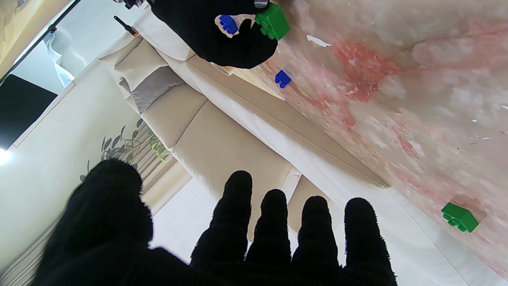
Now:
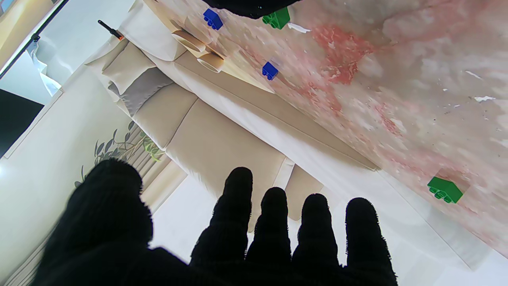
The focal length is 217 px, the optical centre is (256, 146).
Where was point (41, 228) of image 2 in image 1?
[44, 218]
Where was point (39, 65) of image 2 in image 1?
[54, 55]
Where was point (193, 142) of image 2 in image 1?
[200, 145]
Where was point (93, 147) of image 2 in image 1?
[101, 142]
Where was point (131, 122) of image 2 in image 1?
[140, 120]
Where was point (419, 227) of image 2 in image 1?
[427, 250]
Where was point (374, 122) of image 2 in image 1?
[389, 142]
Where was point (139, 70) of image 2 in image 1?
[151, 67]
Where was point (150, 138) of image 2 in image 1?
[157, 137]
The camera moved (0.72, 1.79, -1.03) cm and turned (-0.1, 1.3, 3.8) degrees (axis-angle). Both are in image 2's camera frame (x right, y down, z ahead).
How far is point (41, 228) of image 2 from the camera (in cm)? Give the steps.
Same point in image 1: (44, 218)
Lens distortion: too large to triangulate
Estimated depth ~ 75.3 cm
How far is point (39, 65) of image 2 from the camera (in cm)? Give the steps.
Same point in image 1: (54, 55)
Lens distortion: small
Without the rotation = (54, 55) rotated by (0.1, -1.3, -3.8) degrees = (39, 67)
Parallax in y = 67 - 65 = 2 px, too small to triangulate
Estimated depth ~ 210.4 cm
